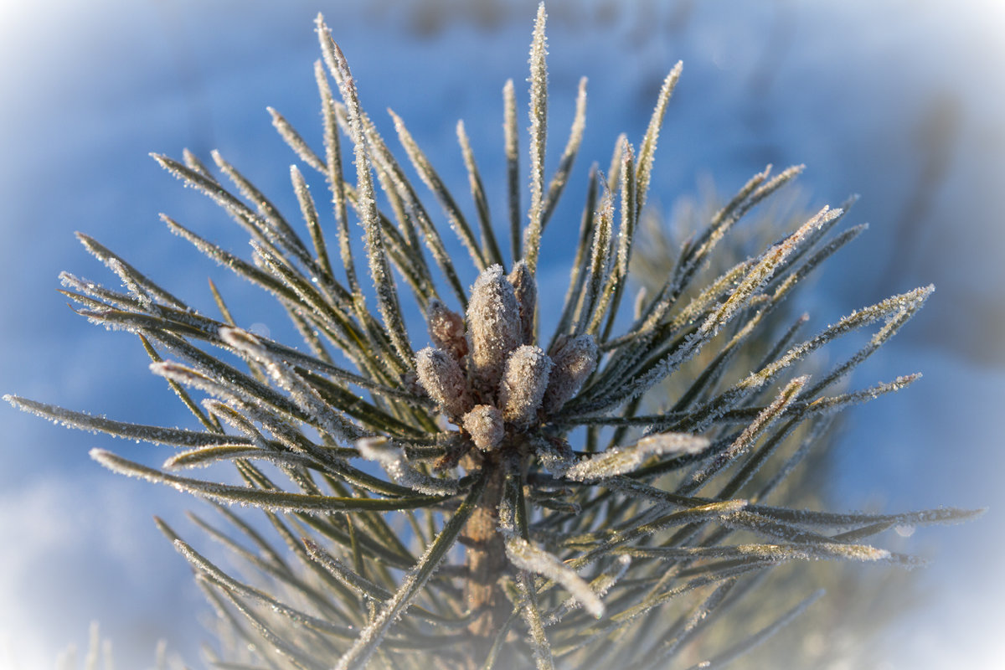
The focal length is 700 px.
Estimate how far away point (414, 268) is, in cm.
9.0
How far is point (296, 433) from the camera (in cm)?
6.7
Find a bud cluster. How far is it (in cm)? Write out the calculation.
Location: (499, 359)
Opposite edges: (471, 287), (523, 430)
Size in pixels = sqrt((523 - 471)**2 + (430 - 287)**2) = 152 px
Real size ~ 1.6 cm
Depth = focal length * real size / size in pixels = 700 * 1.6 / 152 = 7.4 cm
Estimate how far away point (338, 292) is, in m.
0.081
